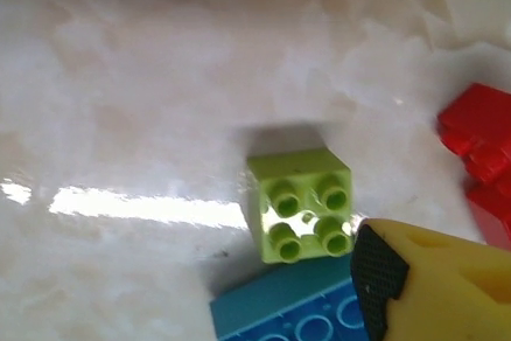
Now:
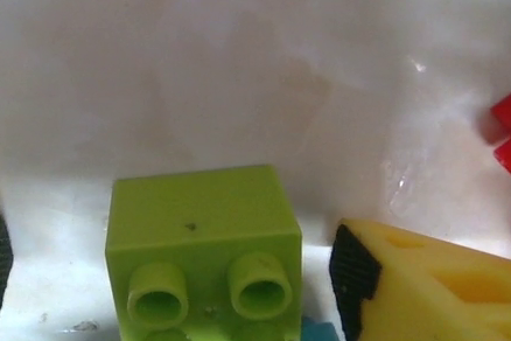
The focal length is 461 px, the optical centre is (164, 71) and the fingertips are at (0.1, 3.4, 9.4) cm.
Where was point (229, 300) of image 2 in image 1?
[319, 207]
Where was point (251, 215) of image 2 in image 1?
[325, 165]
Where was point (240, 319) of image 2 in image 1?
[325, 214]
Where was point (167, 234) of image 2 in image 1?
[287, 173]
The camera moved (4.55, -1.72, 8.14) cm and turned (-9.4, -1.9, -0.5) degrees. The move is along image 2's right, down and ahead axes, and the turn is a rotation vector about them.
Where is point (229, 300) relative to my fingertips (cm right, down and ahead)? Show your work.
Same point in image 1: (319, 207)
Lens distortion: small
Corrected for the turn = (319, 207) rotated by (9.4, 1.9, 0.5) degrees = (330, 130)
Parallax in y = 130 - 300 = -170 px
Pixels from centre = 130 - 71 = 59 px
Depth = (focal length * move down - pixels from centre * move ahead) / parallax = (461 * (-1.72) - 59 * 8.14) / (-170) = (-792.92 - 480.26) / (-170) = -1273.18 / (-170) = 7.5 cm
Right of the camera = (x - centre x) * depth / focal length = (229 - 164) * 7.5 / 461 = 1.1 cm
Down from the camera = (y - centre y) * depth / focal length = (300 - 71) * 7.5 / 461 = 3.7 cm
From the fingertips = (right, down, depth) - fingertips = (1.1, 3.7, 7.5) - (0.1, 3.4, 9.4) = (1.0, 0.3, -1.9) cm
Is that point where the fingertips would close? yes
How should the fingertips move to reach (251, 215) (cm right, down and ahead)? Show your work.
Same point in image 1: (325, 165)
Lens distortion: small
Corrected for the turn = (325, 165) rotated by (9.4, 1.9, 0.5) degrees = (338, 90)
Parallax in y = 90 - 215 = -125 px
Pixels from centre = 90 - 71 = 19 px
Depth = (focal length * move down - pixels from centre * move ahead) / parallax = (461 * (-1.72) - 19 * 8.14) / (-125) = (-792.92 - 154.66) / (-125) = -947.58 / (-125) = 7.6 cm
Right of the camera = (x - centre x) * depth / focal length = (251 - 164) * 7.6 / 461 = 1.4 cm
Down from the camera = (y - centre y) * depth / focal length = (215 - 71) * 7.6 / 461 = 2.4 cm
From the fingertips = (right, down, depth) - fingertips = (1.4, 2.4, 7.6) - (0.1, 3.4, 9.4) = (1.3, -1.0, -1.8) cm
Is that point where the fingertips would close? maybe
